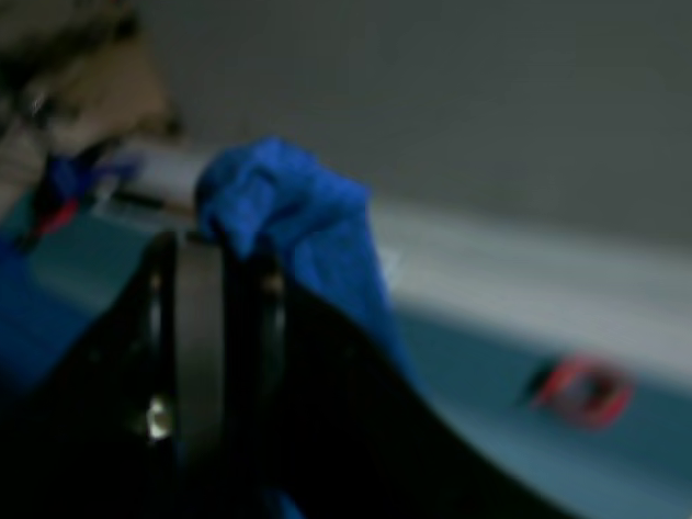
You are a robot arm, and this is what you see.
| depth of the surface at x=63, y=3 | 1179mm. |
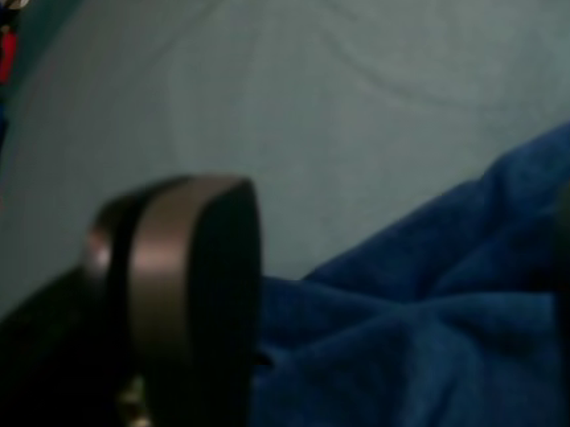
| depth of the t-shirt at x=497, y=381 | 162mm. |
